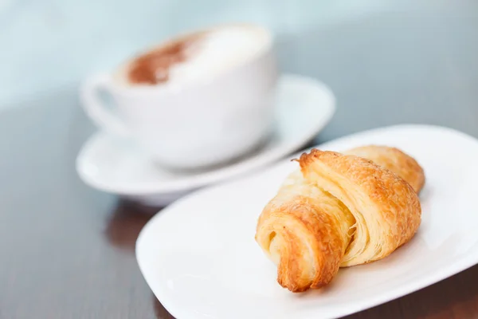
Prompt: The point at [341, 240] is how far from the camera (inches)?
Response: 15.1 inches

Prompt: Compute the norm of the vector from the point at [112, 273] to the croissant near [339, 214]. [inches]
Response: 4.8 inches

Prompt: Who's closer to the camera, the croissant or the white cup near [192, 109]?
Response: the croissant

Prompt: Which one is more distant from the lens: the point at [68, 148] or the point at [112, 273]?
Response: the point at [68, 148]

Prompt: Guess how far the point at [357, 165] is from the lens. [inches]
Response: 15.3 inches

